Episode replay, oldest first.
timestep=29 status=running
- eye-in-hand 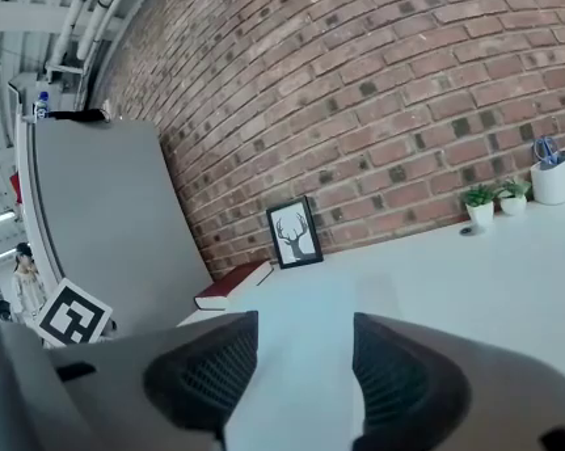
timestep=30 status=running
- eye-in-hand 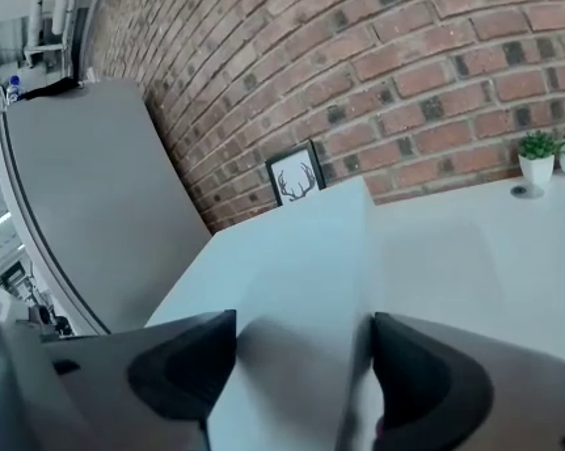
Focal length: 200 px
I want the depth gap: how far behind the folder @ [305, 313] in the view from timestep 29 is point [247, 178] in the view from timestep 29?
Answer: 32.5 cm
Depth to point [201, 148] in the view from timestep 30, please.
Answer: 67.7 cm
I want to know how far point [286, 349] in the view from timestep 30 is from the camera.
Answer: 8.3 cm
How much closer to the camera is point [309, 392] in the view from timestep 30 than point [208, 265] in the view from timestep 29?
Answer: 90.1 cm
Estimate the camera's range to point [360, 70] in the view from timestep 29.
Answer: 41.1 cm
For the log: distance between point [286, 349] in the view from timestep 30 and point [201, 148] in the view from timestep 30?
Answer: 74.6 cm
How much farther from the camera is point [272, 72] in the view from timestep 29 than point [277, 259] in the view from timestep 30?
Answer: 40.2 cm
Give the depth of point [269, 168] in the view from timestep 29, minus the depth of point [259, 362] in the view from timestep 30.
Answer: 54.9 cm
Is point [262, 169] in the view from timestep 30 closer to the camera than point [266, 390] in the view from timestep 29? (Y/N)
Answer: N
